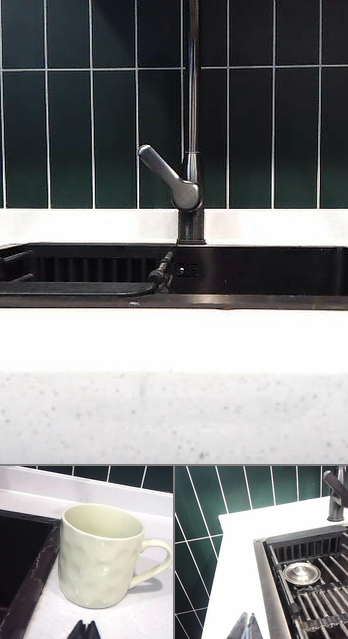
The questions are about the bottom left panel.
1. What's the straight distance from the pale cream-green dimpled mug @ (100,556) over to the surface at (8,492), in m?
Roughly 0.384 m
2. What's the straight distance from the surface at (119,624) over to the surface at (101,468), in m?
Roughly 0.364 m
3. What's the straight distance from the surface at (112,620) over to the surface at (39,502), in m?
Roughly 0.338 m
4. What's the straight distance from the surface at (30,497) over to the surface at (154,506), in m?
Roughly 0.276 m
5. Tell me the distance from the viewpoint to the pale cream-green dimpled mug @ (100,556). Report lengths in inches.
Roughly 9.1 in
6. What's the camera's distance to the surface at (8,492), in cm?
Roughly 54.3 cm
